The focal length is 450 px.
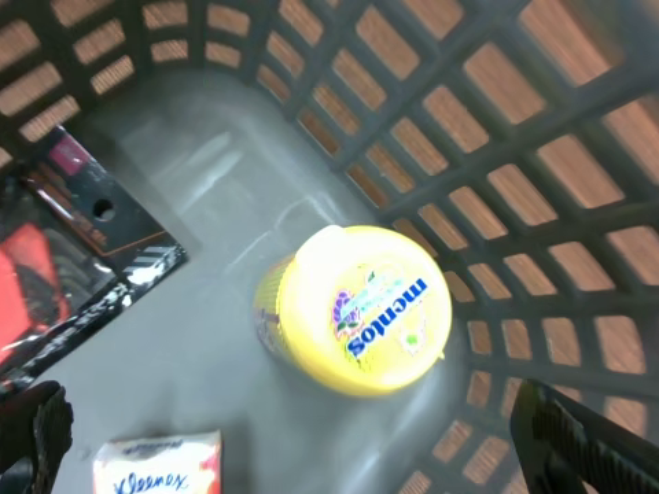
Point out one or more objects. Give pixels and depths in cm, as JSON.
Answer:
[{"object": "black-and-red packet", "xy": [3, 297], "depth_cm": 17.1}, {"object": "Kleenex pack", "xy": [161, 471], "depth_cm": 18.0}]

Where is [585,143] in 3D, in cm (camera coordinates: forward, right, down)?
(13.4, 7.3, -3.0)

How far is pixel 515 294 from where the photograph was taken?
7.79 inches

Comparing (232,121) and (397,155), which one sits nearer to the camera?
(397,155)

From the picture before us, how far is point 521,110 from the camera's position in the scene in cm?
14.1

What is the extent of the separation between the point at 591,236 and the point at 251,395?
0.155 metres

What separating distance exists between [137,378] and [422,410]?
14.2cm

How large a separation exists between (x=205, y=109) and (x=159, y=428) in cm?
15.3

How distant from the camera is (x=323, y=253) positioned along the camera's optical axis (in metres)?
0.133

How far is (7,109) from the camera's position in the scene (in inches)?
5.99

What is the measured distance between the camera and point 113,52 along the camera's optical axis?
0.570 feet

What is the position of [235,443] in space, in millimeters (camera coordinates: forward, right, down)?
(205, -44, 92)

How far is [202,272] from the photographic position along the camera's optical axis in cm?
20.9

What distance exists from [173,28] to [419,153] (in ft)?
0.379

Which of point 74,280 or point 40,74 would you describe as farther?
point 74,280

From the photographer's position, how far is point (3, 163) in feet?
0.549

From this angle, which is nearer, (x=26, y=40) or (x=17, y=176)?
(x=26, y=40)

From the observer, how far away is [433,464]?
22.3cm
